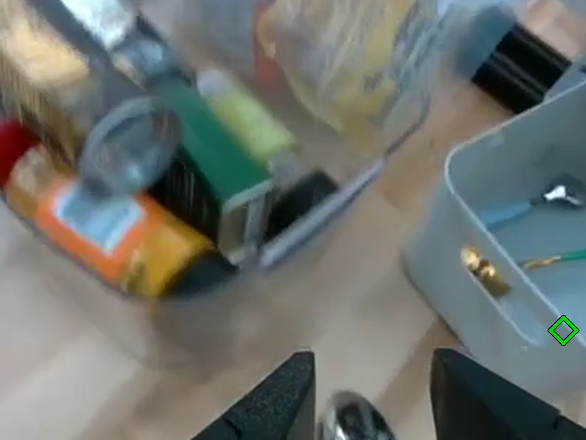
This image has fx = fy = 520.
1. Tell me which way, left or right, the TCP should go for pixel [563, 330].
right
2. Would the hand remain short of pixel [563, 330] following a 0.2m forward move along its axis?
no
